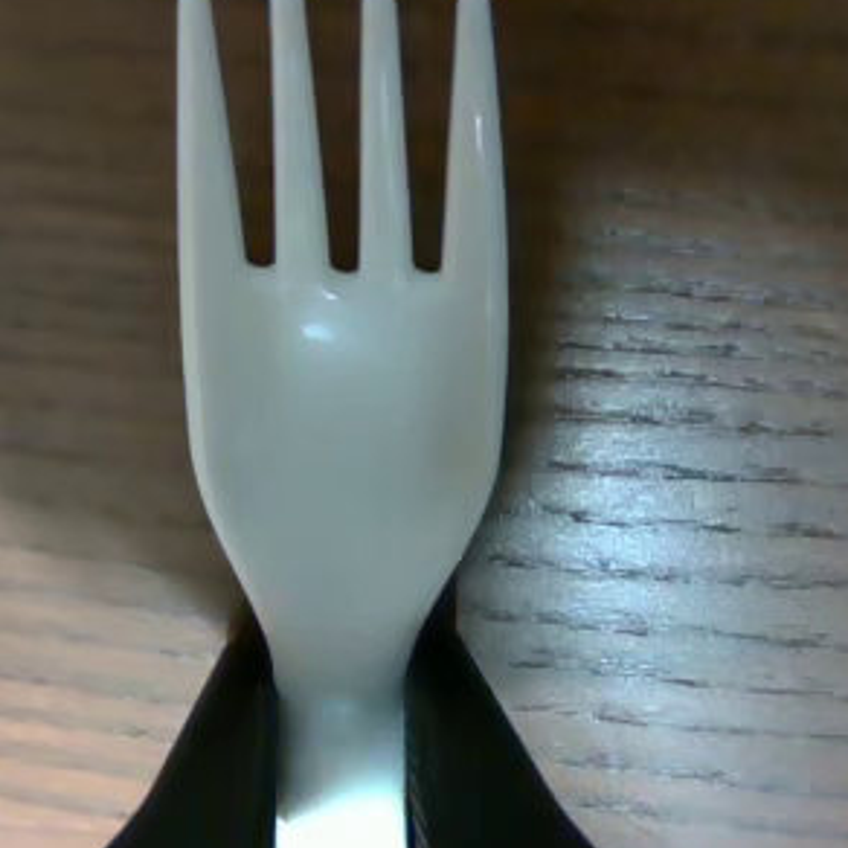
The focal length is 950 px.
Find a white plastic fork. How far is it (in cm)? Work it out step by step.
Pixel: (341, 364)
Edge pixels: (190, 415), (500, 415)
Size in the image = 500 − 190 = 310 px
Real size ≈ 2.7 cm
Distance from the camera = focal length × real size / size in the image = 950 × 2.7 / 310 = 8.3 cm
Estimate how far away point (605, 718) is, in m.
0.100
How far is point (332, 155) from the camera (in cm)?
7.1
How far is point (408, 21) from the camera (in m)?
0.067
